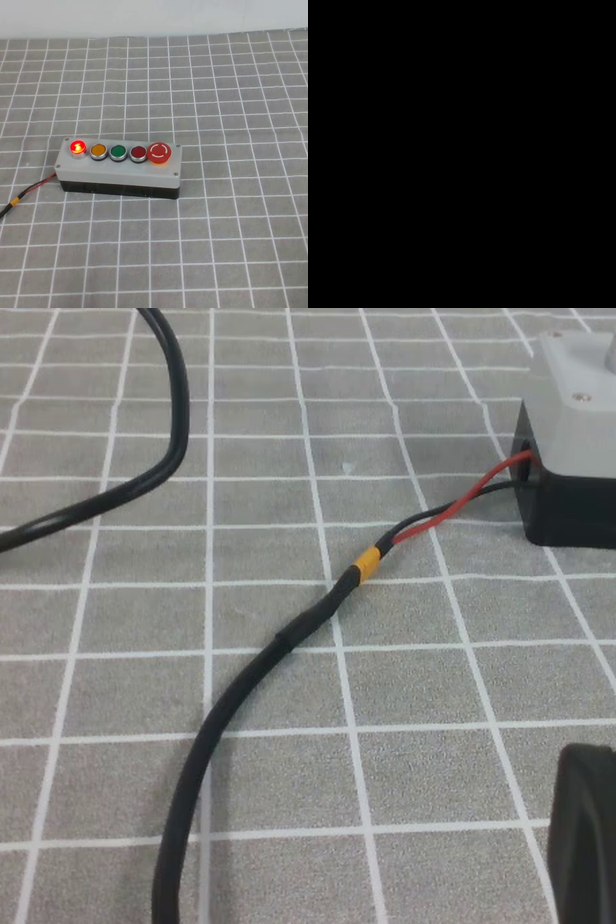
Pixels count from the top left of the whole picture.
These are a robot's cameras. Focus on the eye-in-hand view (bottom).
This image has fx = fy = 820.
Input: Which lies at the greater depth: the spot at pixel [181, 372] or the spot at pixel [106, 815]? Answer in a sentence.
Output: Between the spot at pixel [181, 372] and the spot at pixel [106, 815], the more distant from the lens is the spot at pixel [181, 372].
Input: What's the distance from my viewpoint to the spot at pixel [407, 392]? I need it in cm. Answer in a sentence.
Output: The range from the camera to the spot at pixel [407, 392] is 45.8 centimetres.
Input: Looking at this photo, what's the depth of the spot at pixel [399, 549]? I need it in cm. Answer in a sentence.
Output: The spot at pixel [399, 549] has a depth from the camera of 35.1 centimetres.
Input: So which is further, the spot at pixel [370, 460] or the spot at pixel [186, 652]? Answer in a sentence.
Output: When the spot at pixel [370, 460] and the spot at pixel [186, 652] are compared by camera distance, the farther is the spot at pixel [370, 460].
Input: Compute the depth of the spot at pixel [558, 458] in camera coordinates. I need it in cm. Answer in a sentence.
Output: The distance between the camera and the spot at pixel [558, 458] comes out to 32.6 centimetres.
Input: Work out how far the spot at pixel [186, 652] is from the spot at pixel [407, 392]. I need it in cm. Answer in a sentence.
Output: The vector from the spot at pixel [186, 652] to the spot at pixel [407, 392] has a length of 23.3 centimetres.
